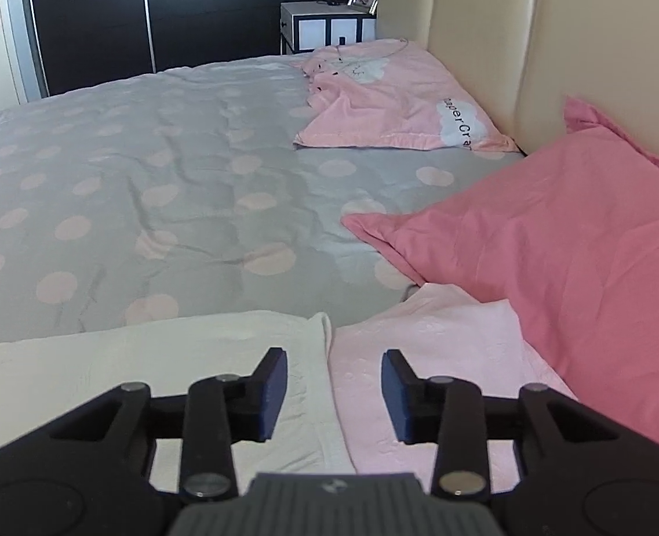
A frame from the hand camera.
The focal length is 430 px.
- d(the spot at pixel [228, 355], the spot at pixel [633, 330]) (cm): 41.1
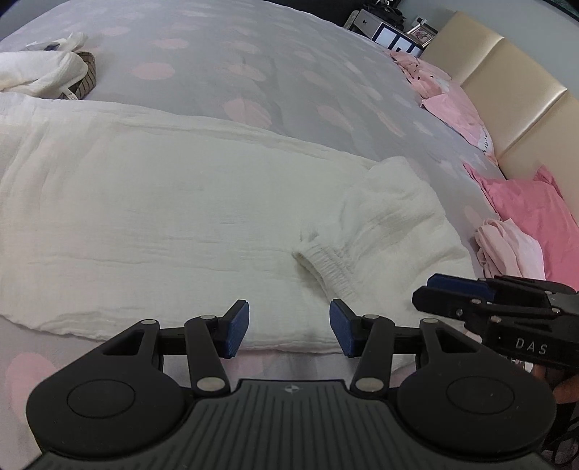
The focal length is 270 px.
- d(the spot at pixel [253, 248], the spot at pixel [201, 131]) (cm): 16.9
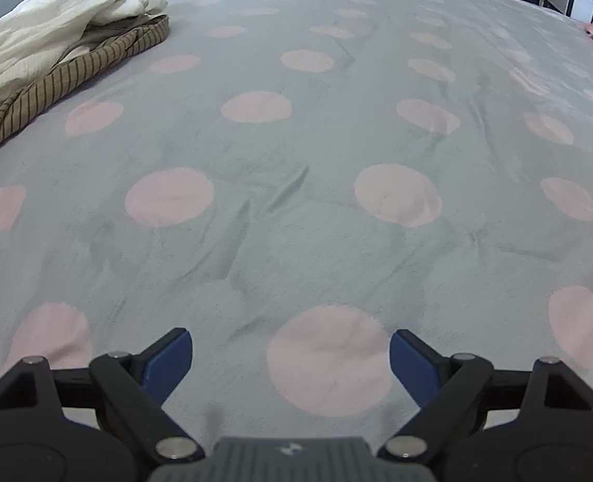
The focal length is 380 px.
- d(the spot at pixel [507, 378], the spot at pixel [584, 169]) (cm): 39.7
